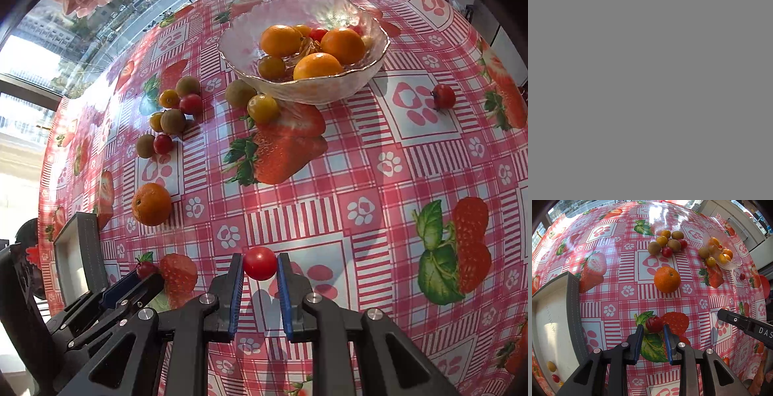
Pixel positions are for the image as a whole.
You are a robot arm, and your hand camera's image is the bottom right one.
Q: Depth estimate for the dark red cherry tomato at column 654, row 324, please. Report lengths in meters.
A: 0.116 meters
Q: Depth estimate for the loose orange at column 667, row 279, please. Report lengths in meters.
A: 0.116 meters
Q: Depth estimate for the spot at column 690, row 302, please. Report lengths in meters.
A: 0.148 meters
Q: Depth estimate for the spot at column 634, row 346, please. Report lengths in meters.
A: 0.079 meters
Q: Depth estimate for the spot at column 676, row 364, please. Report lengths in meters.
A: 0.065 meters
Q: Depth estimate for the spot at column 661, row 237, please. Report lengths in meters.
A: 0.146 meters
